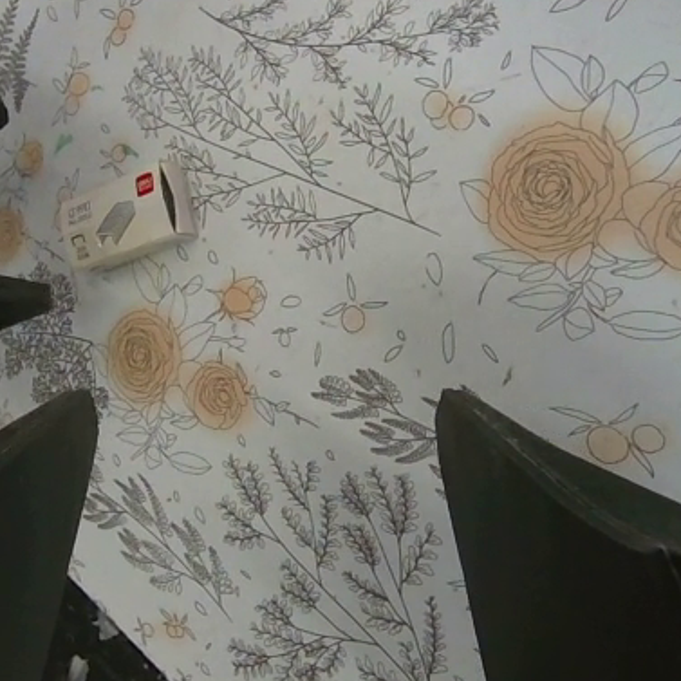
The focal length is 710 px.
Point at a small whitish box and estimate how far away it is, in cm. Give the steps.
Pixel: (139, 214)
Edge pixels: (114, 181), (140, 255)
Size in pixels = √((140 - 114)² + (255 - 181)²) = 78 px
Real size ≈ 3.1 cm
Distance = focal length × real size / size in pixels = 710 × 3.1 / 78 = 28.2 cm
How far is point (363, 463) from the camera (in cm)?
24.5
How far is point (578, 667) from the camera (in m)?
0.08
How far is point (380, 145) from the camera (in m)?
0.24
